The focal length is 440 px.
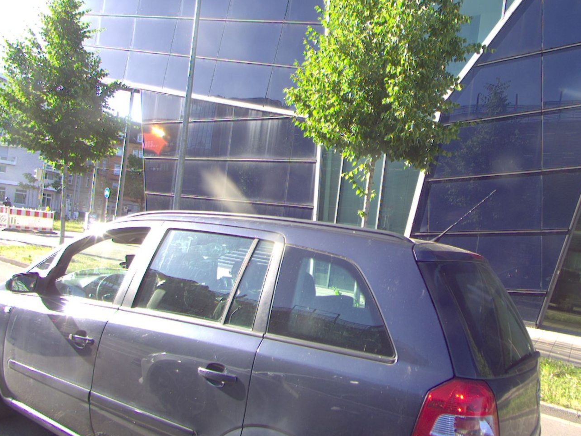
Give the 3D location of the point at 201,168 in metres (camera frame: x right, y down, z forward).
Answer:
(-3.18, -1.71, 16.66)

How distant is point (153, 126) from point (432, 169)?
1398cm

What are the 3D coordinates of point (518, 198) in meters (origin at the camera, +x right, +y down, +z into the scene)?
(5.39, -0.45, 10.16)

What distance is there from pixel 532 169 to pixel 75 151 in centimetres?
1228

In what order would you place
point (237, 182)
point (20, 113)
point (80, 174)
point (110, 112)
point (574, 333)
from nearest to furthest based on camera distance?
point (574, 333), point (20, 113), point (110, 112), point (80, 174), point (237, 182)

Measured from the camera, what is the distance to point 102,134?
44.4 ft

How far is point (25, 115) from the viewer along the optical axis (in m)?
12.4

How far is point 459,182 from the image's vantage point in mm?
11051

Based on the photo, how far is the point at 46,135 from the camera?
12.3 meters

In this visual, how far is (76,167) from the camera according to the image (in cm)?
1356

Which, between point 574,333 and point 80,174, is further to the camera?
point 80,174

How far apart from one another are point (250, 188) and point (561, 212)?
9.30 m

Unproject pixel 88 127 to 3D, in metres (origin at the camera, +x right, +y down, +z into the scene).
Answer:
(-5.47, -2.34, 12.83)

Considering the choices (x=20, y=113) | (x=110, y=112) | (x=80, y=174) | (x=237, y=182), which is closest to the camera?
(x=20, y=113)

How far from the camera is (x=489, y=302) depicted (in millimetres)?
1787

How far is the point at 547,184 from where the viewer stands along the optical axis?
984 cm

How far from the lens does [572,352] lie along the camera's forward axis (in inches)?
298

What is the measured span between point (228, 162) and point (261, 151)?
4.76ft

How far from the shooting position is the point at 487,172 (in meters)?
10.6

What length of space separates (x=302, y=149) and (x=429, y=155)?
7.50m

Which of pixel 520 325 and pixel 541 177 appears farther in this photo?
pixel 541 177

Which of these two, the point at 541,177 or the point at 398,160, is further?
the point at 541,177

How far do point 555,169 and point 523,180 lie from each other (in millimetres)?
700
